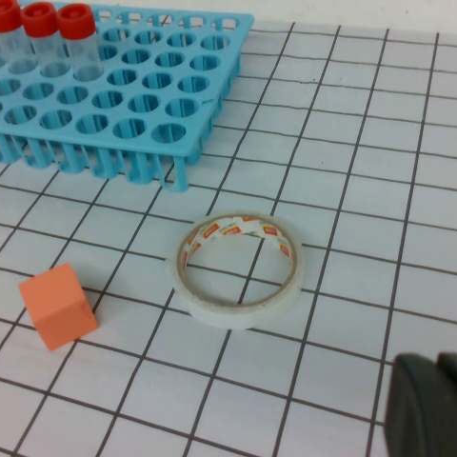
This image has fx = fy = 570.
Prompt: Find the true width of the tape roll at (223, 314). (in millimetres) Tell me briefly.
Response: Maybe 92 mm.

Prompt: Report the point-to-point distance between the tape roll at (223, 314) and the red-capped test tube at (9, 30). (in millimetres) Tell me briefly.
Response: Best guess: 321 mm.

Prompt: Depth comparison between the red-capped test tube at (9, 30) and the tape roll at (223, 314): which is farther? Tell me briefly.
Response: I'd go with the red-capped test tube.

